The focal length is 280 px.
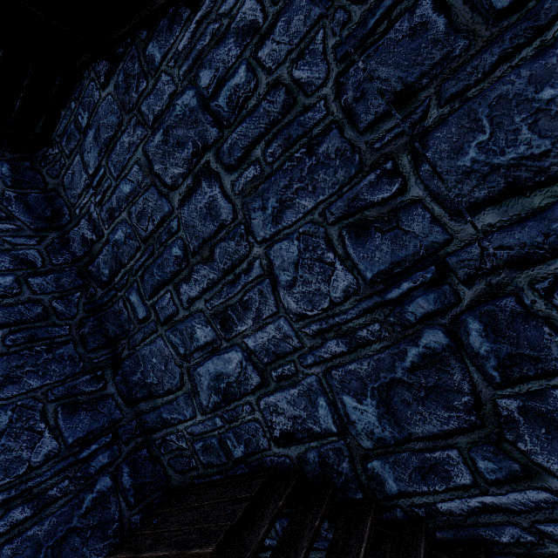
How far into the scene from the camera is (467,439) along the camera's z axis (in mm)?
2109

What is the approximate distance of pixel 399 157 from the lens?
6.99ft

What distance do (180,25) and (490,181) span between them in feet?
11.4

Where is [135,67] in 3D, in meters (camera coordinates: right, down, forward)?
(-1.79, -2.64, 3.48)

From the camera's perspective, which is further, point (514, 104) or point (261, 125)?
point (261, 125)

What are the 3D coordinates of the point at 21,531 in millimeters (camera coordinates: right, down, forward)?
(-2630, 2576, 2848)

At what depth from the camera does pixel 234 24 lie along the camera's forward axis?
2.72 meters

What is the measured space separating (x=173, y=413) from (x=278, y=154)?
3584mm

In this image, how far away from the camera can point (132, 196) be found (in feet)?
12.4

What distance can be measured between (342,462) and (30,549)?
329 centimetres

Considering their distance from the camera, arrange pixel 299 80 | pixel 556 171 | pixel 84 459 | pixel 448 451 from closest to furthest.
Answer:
pixel 556 171, pixel 448 451, pixel 299 80, pixel 84 459

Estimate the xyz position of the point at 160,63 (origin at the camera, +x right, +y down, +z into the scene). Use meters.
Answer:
(-1.38, -2.52, 3.26)

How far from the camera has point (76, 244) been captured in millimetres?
4527

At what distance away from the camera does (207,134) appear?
9.94ft

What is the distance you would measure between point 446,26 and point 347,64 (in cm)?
69

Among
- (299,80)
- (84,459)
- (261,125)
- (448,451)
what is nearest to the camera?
(448,451)

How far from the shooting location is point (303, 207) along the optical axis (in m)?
2.57

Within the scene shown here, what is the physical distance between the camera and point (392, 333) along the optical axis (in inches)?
90.4

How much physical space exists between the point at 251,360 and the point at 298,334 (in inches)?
27.2

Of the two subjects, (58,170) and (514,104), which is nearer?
(514,104)

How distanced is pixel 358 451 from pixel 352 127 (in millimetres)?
2828

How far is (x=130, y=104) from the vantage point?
360 centimetres
